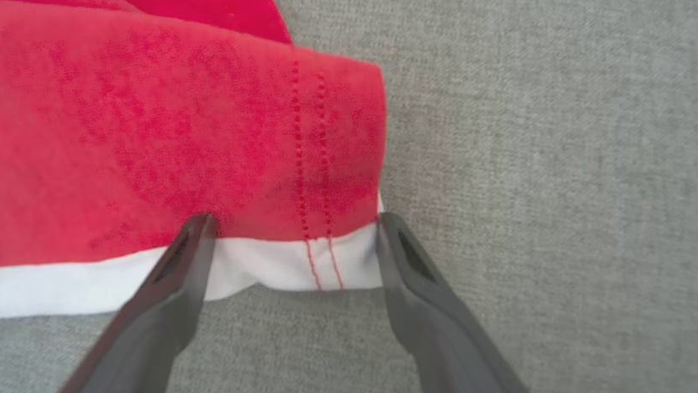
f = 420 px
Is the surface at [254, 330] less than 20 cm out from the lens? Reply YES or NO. YES
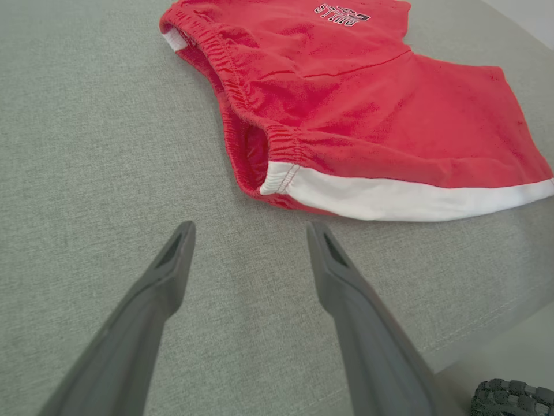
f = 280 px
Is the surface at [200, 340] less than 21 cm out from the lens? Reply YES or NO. YES
